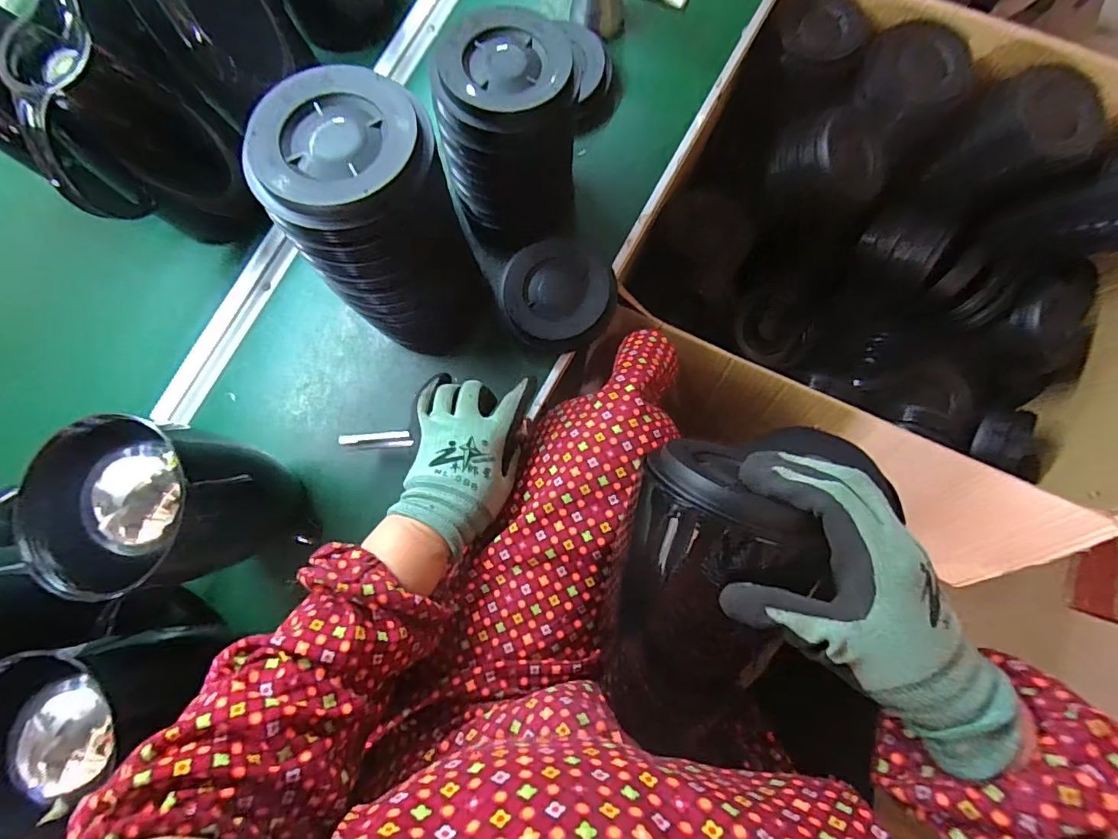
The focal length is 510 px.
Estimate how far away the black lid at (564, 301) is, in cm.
52.0
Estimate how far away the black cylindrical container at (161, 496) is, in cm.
44.6
